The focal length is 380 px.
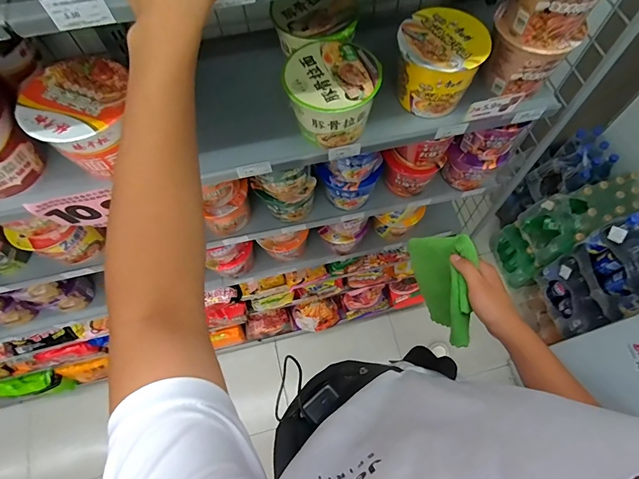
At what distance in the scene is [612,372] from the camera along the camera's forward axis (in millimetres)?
940

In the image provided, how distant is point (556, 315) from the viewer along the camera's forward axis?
1.312m

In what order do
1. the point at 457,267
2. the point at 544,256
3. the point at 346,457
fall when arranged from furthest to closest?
1. the point at 544,256
2. the point at 457,267
3. the point at 346,457

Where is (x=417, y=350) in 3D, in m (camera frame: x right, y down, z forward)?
(0.285, 0.324, 1.065)

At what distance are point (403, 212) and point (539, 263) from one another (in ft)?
2.725

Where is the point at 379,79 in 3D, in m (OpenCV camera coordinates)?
(0.086, -0.227, 0.545)

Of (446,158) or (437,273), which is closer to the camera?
(437,273)

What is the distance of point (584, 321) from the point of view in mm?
1184

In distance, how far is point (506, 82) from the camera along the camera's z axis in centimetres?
62.4

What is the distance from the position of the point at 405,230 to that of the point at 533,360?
59.2 cm

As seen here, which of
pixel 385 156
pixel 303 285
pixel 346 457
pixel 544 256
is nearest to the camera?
pixel 346 457

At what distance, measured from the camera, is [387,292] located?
1.481 metres

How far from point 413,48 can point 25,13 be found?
45.5cm

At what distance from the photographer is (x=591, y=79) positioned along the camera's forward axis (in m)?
0.601

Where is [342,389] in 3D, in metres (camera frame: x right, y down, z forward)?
(0.032, 0.206, 0.500)

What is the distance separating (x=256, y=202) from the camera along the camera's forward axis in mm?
813

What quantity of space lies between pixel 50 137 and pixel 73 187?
0.514ft

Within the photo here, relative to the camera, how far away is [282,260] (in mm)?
1046

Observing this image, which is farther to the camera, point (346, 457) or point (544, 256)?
point (544, 256)

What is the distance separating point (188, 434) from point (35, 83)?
535 mm

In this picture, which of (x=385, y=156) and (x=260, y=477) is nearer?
(x=260, y=477)

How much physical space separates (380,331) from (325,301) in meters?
0.326

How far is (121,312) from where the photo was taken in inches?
11.35
